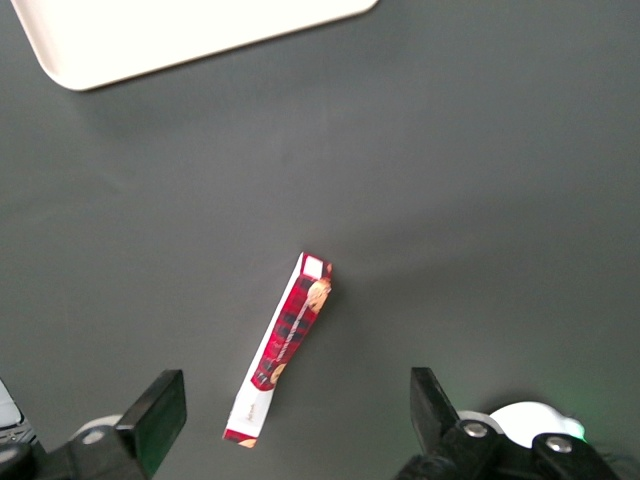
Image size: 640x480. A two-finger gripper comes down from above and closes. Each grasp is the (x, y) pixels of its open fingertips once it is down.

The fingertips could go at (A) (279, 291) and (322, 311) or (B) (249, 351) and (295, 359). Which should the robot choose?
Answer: B

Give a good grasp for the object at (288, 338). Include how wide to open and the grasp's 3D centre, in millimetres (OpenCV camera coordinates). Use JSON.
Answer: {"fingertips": [[251, 348], [292, 364]], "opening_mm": 54, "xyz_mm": [-62, 136, 473]}

